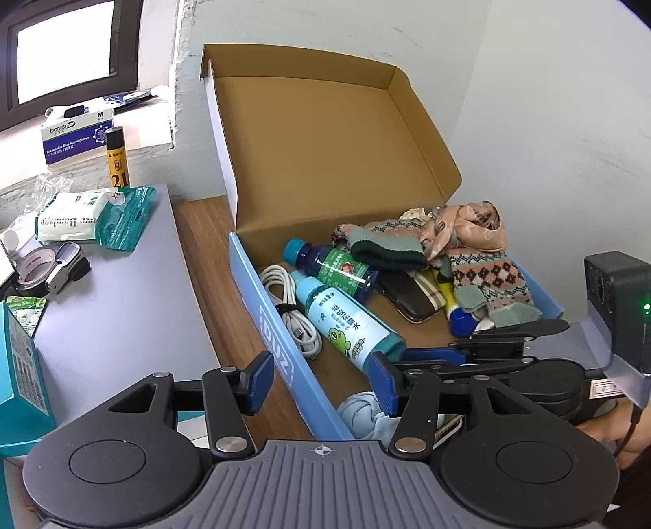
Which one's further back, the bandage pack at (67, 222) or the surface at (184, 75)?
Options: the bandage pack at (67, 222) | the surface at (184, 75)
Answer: the surface at (184, 75)
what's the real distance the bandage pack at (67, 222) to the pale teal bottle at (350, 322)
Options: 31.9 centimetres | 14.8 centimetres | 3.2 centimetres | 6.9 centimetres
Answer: 31.9 centimetres
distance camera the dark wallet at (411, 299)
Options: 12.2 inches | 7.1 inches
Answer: 12.2 inches
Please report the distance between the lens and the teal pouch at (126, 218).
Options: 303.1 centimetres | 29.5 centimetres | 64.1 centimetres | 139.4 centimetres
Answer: 29.5 centimetres
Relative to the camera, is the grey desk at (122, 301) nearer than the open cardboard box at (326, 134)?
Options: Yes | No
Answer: Yes
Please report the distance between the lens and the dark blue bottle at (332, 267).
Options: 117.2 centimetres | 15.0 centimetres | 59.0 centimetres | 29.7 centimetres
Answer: 29.7 centimetres
